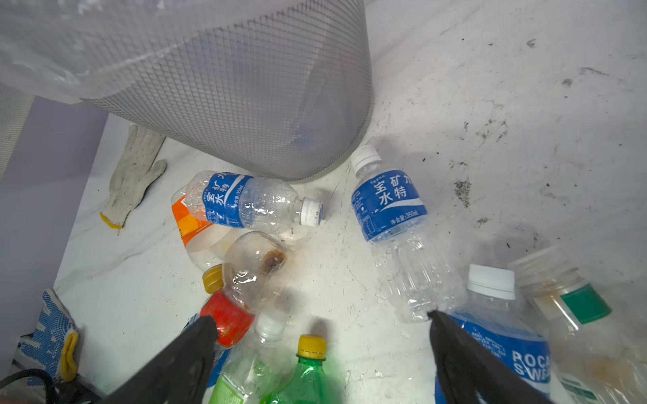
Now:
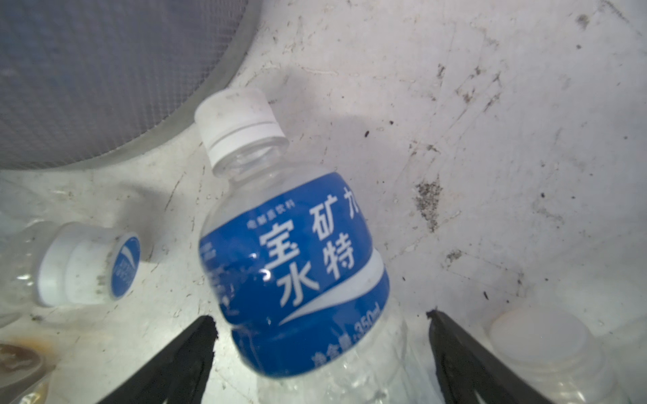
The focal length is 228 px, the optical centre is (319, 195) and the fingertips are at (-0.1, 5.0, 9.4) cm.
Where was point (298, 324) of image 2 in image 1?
[385, 210]
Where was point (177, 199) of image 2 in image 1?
[335, 193]
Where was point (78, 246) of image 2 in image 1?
[310, 202]
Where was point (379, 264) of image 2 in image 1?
[419, 201]
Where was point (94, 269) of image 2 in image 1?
[315, 209]
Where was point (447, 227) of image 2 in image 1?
[476, 205]
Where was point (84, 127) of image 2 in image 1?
[306, 164]
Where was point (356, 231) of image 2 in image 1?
[408, 187]
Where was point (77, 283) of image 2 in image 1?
[310, 213]
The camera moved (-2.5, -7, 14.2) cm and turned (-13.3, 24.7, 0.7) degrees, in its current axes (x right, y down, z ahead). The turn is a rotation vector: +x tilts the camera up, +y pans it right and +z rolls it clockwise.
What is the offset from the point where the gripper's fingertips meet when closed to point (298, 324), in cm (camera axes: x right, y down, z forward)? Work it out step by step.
Same point in image 1: (385, 210)
Lens distortion: small
With the camera's turn undone = (385, 210) rotated by (13.3, -24.7, -0.7) degrees = (284, 156)
Parallax in y = 156 − 324 = -168 px
Pixels from centre = 156 − 195 = -39 px
Depth = (focal length × move down − pixels from centre × move ahead) ÷ parallax = (228 × (-7) − (-39) × 14.2) ÷ (-168) = (-1596 − (-553.8)) ÷ (-168) = -1042.2 ÷ (-168) = 6.2 cm
Right of the camera ≈ -0.6 cm
Down from the camera ≈ 3.3 cm
Offset = (right, down, depth) − fingertips = (-0.6, 3.3, 6.2) − (-0.1, 5.0, 9.4) = (-0.5, -1.7, -3.2) cm
Between the fingers? no
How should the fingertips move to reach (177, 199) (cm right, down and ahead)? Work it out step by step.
Same point in image 1: (335, 193)
Lens distortion: small
With the camera's turn undone = (335, 193) rotated by (13.3, -24.7, -0.7) degrees = (231, 137)
Parallax in y = 137 − 199 = -62 px
Pixels from centre = 137 − 195 = -58 px
Depth = (focal length × move down − pixels from centre × move ahead) ÷ parallax = (228 × (-7) − (-58) × 14.2) ÷ (-62) = (-1596 − (-823.6)) ÷ (-62) = -772.4 ÷ (-62) = 12.5 cm
Right of the camera = (x − centre x) × depth ÷ focal length = (177 − 319) × 12.5 ÷ 228 = -7.8 cm
Down from the camera = (y − centre y) × depth ÷ focal length = (199 − 195) × 12.5 ÷ 228 = 0.2 cm
Offset = (right, down, depth) − fingertips = (-7.8, 0.2, 12.5) − (-0.1, 5.0, 9.4) = (-7.7, -4.8, 3.1) cm
Between the fingers? no
